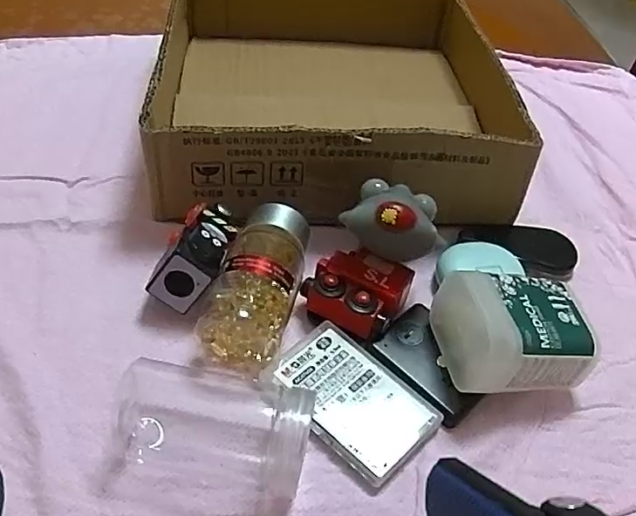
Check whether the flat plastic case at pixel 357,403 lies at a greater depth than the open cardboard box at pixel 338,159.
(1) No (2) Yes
(1) No
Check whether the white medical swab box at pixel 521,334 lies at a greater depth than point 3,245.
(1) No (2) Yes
(1) No
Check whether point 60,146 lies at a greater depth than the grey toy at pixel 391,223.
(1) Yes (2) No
(1) Yes
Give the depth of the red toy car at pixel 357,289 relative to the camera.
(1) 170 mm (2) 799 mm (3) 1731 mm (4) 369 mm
(4) 369 mm
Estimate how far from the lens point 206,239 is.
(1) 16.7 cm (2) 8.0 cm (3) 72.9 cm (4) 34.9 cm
(4) 34.9 cm
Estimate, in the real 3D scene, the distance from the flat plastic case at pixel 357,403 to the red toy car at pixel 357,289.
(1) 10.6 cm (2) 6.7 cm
(2) 6.7 cm
